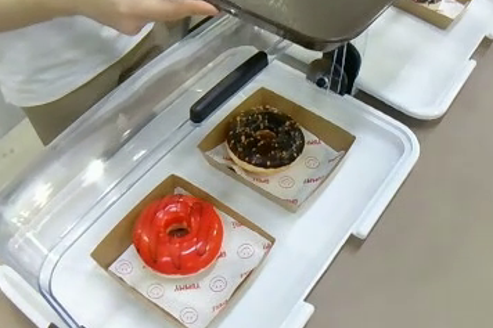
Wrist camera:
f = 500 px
- the red-glazed donut located at (177, 230) vs the cardboard box located at (338, 139) closest: the red-glazed donut
- width of the red-glazed donut located at (177, 230) in scene: 8.9 centimeters
